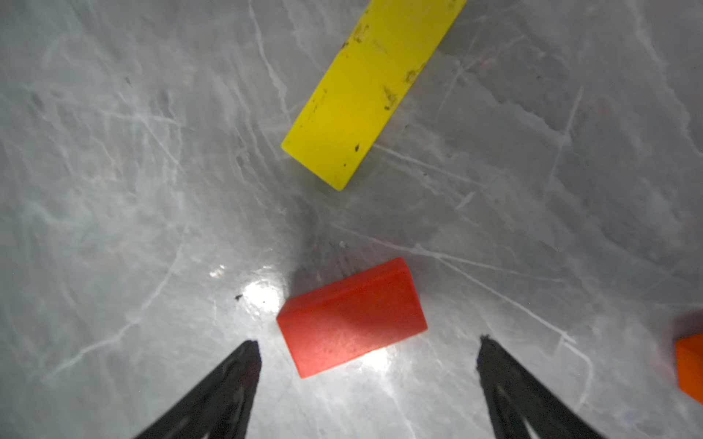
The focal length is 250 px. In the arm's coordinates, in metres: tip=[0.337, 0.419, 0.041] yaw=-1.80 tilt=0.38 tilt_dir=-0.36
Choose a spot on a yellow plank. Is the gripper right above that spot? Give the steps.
Yellow plank: at (373, 87)
Spot straight below the gripper: (359, 340)
Error right in the picture ≈ 0.005 m
Error up in the picture ≈ 0.096 m
Picture right, in the arm's axes = (cos(yaw), sin(yaw)) = (cos(-1.80), sin(-1.80)) = (-0.227, -0.974)
Picture up, in the arm's axes = (-sin(yaw), cos(yaw)) = (0.974, -0.227)
Move = error right × picture right + error up × picture up = 0.005 × (-0.227, -0.974) + 0.096 × (0.974, -0.227) = (0.092, -0.027) m
Target = tip + move = (0.337, 0.419) + (0.092, -0.027) = (0.429, 0.392) m
Length of the move = √(0.092² + (-0.027)²) = 0.096 m
Lined up (within 0.02 m)? 0.096 ≥ 0.02, so no
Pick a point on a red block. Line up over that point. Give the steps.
Red block: at (352, 321)
Spot straight below the gripper: (359, 340)
Error right in the picture ≈ -0.003 m
Error up in the picture ≈ 0.008 m
Picture right, in the arm's axes = (cos(yaw), sin(yaw)) = (cos(-1.80), sin(-1.80)) = (-0.227, -0.974)
Picture up, in the arm's axes = (-sin(yaw), cos(yaw)) = (0.974, -0.227)
Move = error right × picture right + error up × picture up = -0.003 × (-0.227, -0.974) + 0.008 × (0.974, -0.227) = (0.008, 0.001) m
Target = tip + move = (0.337, 0.419) + (0.008, 0.001) = (0.345, 0.420) m
Length of the move = √(0.008² + 0.001²) = 0.008 m
Lined up before moving (within 0.02 m)? 0.008 < 0.02, so yes
